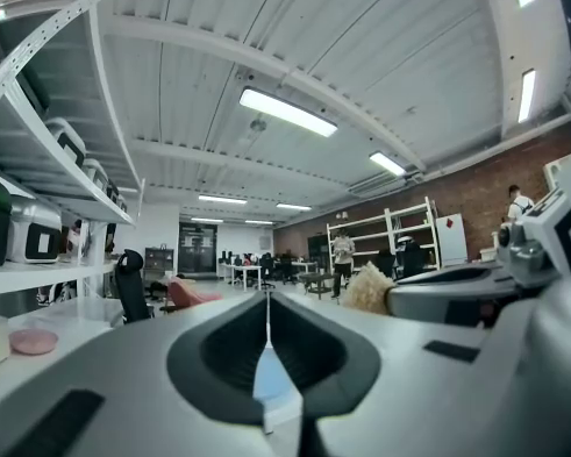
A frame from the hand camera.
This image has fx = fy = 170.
Is pixel (244, 55) out past 2 m from the camera? Reply YES or NO.
NO
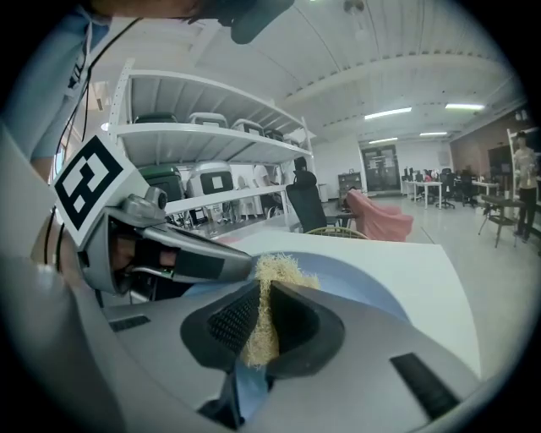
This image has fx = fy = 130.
Is pixel (358, 178) out past 3 m from the camera? Reply YES or NO.
YES
